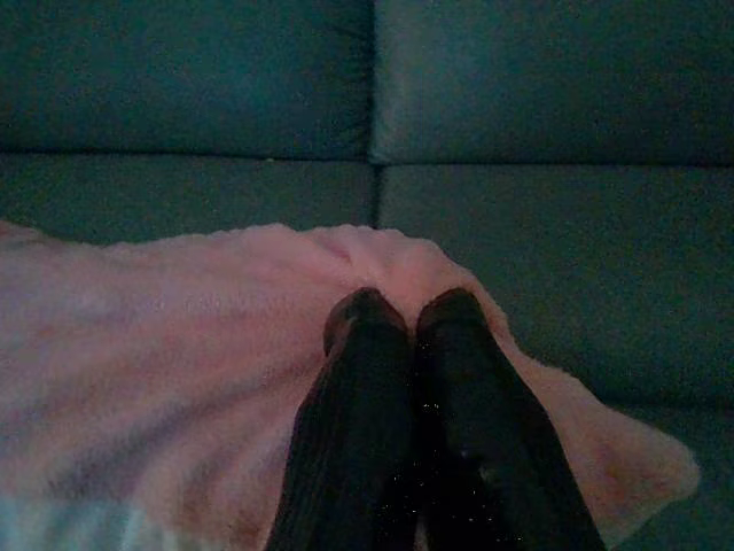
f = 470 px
State how much farther from the camera pixel column 453, row 189 is than pixel column 184, row 311. (Unit: mm) No need to be exact.
349mm
Am I right that pixel column 61, row 400 is closer to the camera than pixel column 656, row 131, or not?
yes
Distance from camera to pixel column 391, row 196: does it exceed 200mm?
yes
Can you tell how far pixel column 707, row 532 is from the camera, in mm? No need to be exact.
219mm
camera to pixel column 184, row 35 distance pls
(Unit: mm) No need to be exact.
484mm
what's the real distance pixel column 61, row 400 to pixel column 184, row 35
(Unit: mm) No need to be exact.
492mm
